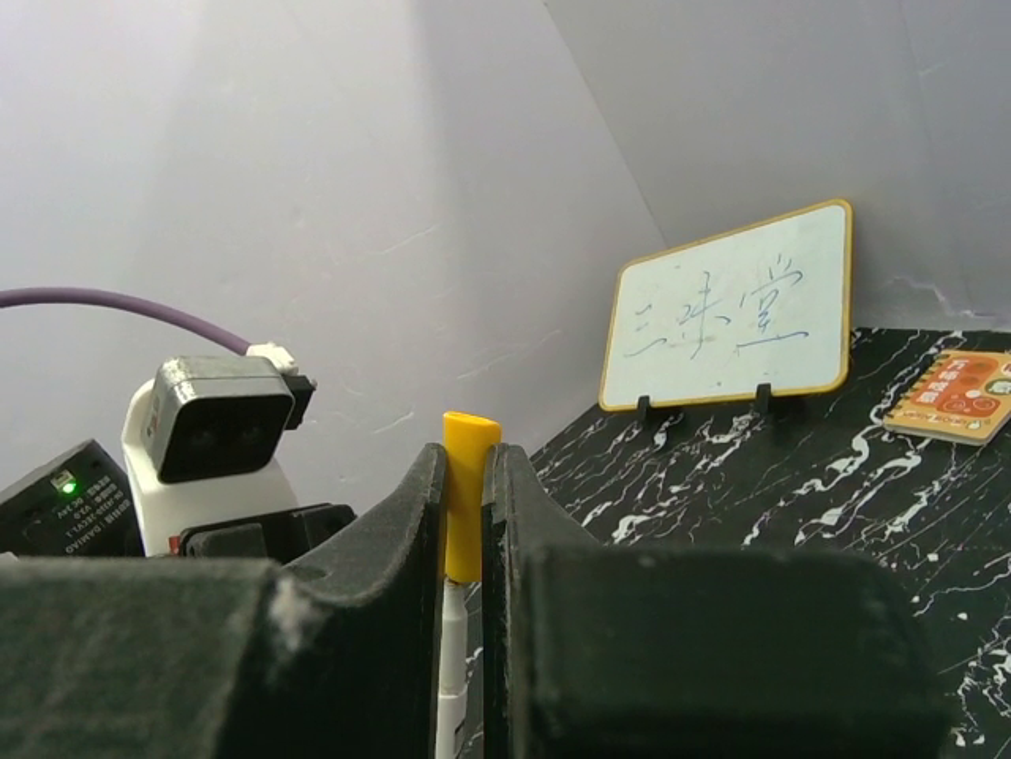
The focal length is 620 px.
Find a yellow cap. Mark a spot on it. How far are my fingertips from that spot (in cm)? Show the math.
Where the fingertips would meet: pixel (472, 455), depth: about 14.9 cm
Yellow cap: pixel (468, 435), depth: about 14.2 cm
Forward = object depth - fingertip depth = 14.2 - 14.9 = -0.7 cm
Right of the fingertips: about -0.1 cm
Down from the fingertips: about -0.5 cm
Total distance = sqrt(forward^2 + right^2 + down^2) = sqrt((-0.7)^2 + (-0.1)^2 + (-0.5)^2) = 0.9 cm
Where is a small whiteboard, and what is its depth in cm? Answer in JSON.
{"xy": [735, 312], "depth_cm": 68.1}
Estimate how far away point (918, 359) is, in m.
0.579
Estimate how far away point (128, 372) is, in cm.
67.5
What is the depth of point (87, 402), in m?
0.664
